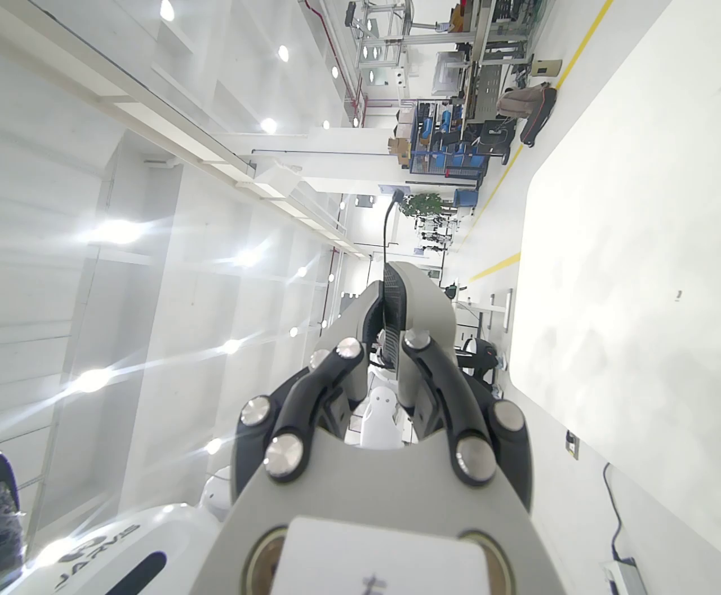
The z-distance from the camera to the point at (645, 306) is 30 cm.
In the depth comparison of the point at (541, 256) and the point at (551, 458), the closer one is the point at (541, 256).
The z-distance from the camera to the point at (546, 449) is 167 cm.
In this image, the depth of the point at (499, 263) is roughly 331 cm.
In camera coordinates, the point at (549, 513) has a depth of 154 cm.
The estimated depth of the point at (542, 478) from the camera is 167 cm.
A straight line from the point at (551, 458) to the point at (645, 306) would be 187 cm long.
